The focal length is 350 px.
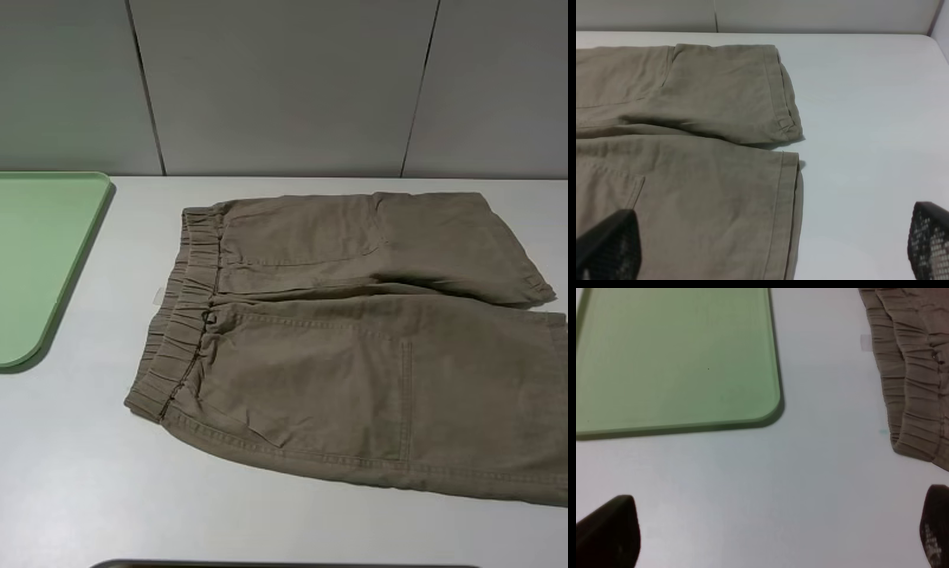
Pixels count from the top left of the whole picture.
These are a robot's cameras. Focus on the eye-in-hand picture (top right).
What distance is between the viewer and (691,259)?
371 mm

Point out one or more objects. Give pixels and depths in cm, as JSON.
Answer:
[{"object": "leg hems", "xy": [779, 116], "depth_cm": 51.9}]

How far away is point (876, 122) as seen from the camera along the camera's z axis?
0.52m

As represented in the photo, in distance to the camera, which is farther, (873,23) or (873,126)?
(873,23)

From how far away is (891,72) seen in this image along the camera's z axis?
1.974 feet

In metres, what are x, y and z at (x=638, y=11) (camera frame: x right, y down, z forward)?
(-0.230, -0.235, 0.657)

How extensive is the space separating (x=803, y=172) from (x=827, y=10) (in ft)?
1.16

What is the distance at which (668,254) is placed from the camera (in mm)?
375

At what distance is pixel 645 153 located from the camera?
0.46 meters

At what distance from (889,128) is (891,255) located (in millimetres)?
194

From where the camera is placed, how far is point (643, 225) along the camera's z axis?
1.303 ft

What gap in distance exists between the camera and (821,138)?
49.2 cm

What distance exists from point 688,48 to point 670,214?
33.0cm

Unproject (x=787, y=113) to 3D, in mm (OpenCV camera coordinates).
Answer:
(36, -41, 525)

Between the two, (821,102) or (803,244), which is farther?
(821,102)

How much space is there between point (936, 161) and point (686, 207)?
32.5cm

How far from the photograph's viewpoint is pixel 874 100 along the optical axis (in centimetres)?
55.0

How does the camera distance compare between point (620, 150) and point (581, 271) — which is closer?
point (581, 271)
